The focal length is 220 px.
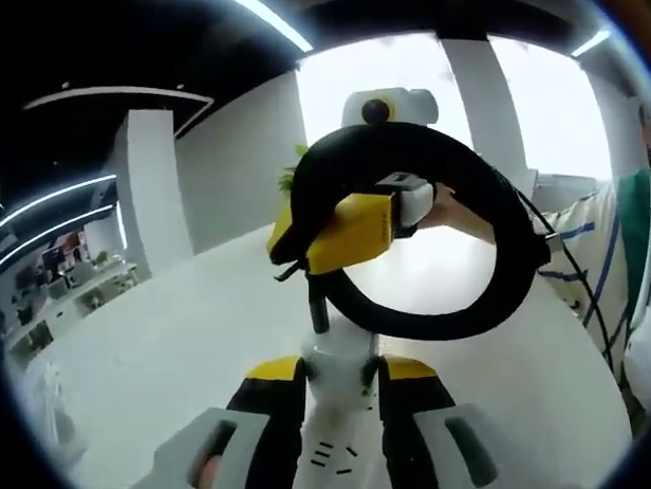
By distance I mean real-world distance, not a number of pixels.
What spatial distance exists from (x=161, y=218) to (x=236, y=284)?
2325 millimetres

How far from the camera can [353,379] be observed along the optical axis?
0.308 feet

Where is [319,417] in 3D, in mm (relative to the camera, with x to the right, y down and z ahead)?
(-6, 119, 121)

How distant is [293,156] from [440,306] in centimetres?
241.7

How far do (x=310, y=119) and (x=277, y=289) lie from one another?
230.6 cm

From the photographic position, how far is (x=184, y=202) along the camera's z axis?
3.019 m

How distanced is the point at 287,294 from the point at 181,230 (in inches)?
100.61

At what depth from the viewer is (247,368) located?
18.5 centimetres

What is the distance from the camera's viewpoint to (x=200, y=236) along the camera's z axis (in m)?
3.110

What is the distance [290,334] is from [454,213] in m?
0.215

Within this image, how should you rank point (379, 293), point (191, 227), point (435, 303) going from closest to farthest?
point (435, 303) → point (379, 293) → point (191, 227)

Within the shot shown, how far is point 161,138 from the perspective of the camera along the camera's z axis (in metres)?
1.899

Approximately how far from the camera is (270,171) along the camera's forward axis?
2.474 metres

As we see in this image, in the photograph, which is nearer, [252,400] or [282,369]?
[252,400]

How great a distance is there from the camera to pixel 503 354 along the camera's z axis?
0.405 ft

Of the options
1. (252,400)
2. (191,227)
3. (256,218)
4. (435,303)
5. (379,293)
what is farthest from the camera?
(191,227)

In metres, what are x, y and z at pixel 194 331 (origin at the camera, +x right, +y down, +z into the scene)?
(-0.191, 0.123, 0.266)

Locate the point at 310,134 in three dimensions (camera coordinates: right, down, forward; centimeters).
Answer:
(-17.6, -118.8, 221.7)

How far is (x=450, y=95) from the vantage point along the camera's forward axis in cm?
160.3

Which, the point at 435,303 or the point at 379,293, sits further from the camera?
the point at 379,293

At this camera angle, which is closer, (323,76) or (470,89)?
(470,89)

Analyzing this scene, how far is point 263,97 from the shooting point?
87.69 inches

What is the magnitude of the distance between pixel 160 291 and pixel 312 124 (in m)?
2.227
